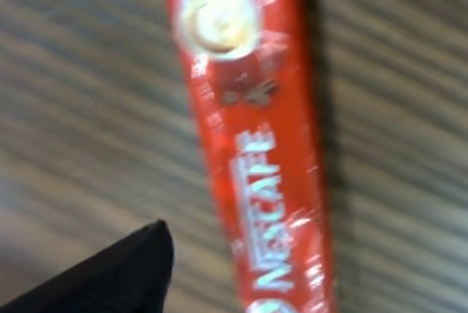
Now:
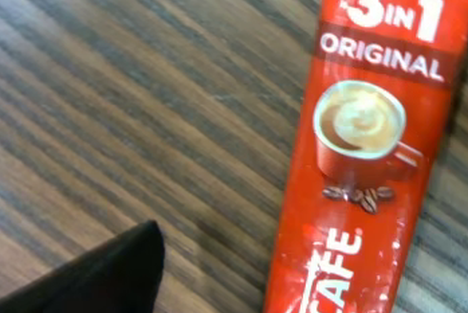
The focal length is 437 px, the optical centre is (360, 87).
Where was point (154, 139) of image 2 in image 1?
[13, 67]
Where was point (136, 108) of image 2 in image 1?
out of view
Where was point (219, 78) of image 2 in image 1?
out of view
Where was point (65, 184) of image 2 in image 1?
out of view
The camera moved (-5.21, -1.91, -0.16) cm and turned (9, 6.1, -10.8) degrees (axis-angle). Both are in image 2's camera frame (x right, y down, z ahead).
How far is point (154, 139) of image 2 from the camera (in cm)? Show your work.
In image 1: (13, 67)
Lens distortion: too large to triangulate
Depth ≈ 10.7 cm
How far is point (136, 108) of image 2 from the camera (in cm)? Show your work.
In image 1: out of view, so can't triangulate
Depth ≈ 10.5 cm
